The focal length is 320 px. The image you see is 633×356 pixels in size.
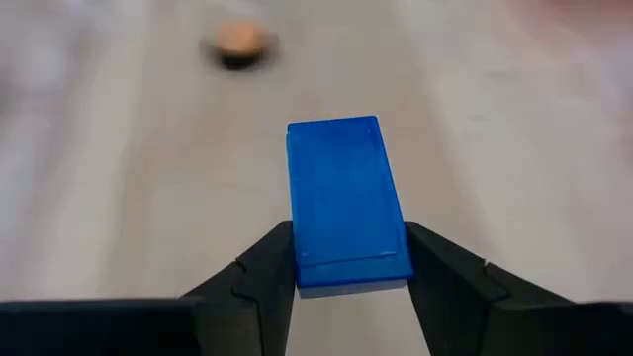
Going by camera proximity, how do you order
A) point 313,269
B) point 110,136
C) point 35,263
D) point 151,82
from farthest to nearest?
1. point 151,82
2. point 110,136
3. point 35,263
4. point 313,269

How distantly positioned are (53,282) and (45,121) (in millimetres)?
108

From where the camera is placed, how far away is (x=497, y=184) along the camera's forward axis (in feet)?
0.608

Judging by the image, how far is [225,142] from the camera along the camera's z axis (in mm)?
196

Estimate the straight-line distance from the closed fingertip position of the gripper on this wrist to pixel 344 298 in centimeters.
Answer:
5.9

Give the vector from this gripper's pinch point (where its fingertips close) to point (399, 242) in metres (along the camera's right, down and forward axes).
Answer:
(0.012, -0.001, -0.017)

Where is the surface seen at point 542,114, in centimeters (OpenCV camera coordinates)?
(14.8, -4.4, 21.1)

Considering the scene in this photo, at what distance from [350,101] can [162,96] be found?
0.411 feet

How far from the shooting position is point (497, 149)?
0.197m

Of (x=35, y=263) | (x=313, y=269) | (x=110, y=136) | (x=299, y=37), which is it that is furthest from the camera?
(x=299, y=37)

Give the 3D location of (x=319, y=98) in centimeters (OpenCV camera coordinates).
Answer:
(0.1, -5.5, 21.5)

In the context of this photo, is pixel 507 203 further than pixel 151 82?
No

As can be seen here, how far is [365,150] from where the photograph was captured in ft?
0.360

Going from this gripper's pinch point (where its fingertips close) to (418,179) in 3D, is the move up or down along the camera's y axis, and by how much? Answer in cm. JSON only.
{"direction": "up", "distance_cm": 1.9}

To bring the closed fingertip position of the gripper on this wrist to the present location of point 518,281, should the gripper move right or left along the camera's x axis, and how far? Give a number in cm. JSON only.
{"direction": "right", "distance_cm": 3.1}

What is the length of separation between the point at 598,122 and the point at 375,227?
0.688ft

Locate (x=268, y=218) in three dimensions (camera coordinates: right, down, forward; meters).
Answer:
(-0.027, 0.020, 0.173)

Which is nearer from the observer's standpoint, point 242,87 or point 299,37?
point 242,87

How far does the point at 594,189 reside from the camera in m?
0.185

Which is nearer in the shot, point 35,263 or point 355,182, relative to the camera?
point 355,182

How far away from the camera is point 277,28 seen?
0.248 m

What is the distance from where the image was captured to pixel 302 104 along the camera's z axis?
0.694 ft

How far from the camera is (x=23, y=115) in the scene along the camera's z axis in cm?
20.3

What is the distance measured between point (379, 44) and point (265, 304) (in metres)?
0.224

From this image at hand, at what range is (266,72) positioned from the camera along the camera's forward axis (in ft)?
0.737

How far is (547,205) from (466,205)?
47mm
